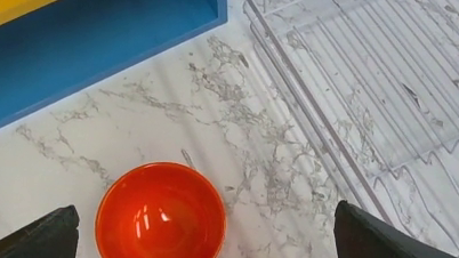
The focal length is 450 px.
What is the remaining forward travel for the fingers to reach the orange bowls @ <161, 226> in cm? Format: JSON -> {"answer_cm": 13.6}
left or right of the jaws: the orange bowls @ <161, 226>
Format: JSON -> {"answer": "left"}
